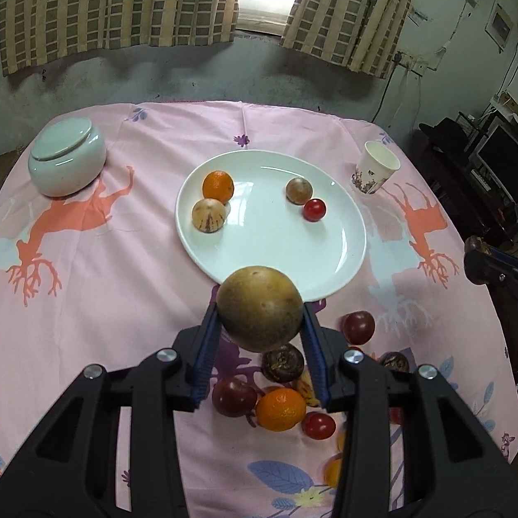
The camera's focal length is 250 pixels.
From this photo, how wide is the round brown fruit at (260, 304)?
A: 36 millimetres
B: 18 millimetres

A

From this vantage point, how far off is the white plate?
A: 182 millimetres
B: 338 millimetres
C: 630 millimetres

B

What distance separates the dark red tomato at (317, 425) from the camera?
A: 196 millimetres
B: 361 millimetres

A

